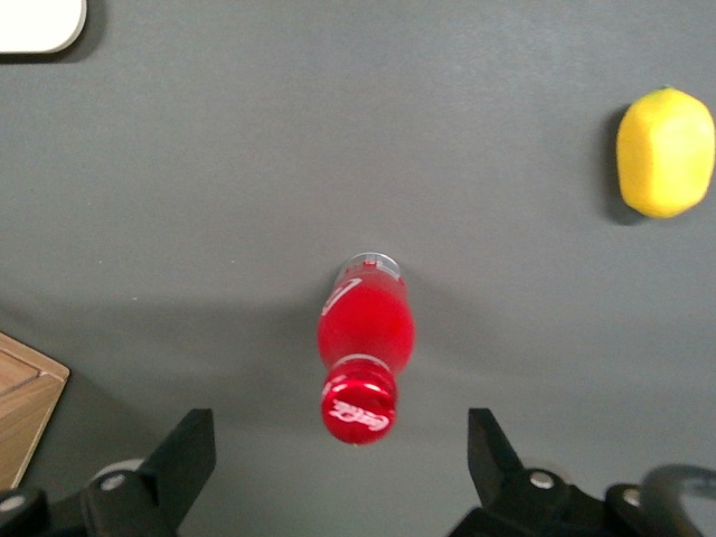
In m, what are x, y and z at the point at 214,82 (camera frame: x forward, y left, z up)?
(0.309, 0.108, 0.135)

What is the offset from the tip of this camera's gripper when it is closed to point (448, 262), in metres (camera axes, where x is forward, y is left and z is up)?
(0.174, -0.074, 0.058)

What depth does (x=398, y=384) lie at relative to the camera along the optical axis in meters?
0.350

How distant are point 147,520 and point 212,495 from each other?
1.144 feet

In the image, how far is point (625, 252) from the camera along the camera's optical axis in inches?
12.73

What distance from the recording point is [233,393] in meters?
0.356

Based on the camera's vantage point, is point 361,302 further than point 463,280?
No

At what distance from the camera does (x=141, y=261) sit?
1.104 feet

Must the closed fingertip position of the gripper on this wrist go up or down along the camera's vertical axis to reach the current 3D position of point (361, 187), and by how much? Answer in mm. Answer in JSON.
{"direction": "up", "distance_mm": 114}

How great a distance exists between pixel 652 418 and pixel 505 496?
34.0 centimetres

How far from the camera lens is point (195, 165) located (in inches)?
12.62

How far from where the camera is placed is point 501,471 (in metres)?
0.103

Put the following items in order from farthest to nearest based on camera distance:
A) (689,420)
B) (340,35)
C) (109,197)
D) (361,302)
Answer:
(689,420), (109,197), (340,35), (361,302)

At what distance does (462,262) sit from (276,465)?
0.233m

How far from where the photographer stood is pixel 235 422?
1.184ft

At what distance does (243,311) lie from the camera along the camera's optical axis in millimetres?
342

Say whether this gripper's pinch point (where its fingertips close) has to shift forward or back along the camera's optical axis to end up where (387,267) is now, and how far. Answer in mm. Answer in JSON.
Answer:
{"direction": "forward", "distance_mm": 140}

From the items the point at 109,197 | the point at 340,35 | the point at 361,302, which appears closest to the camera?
the point at 361,302

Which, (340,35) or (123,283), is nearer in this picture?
(340,35)

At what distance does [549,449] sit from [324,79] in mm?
343

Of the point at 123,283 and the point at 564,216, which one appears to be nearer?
the point at 564,216

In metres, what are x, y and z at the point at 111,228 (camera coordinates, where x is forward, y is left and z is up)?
(0.332, 0.196, 0.031)

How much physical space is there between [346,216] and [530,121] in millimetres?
149

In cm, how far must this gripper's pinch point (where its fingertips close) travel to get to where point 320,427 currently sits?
22.2

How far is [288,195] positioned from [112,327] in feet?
0.596

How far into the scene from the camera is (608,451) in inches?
14.01

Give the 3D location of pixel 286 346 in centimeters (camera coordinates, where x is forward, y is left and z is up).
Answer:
(34.6, 6.1, -6.2)
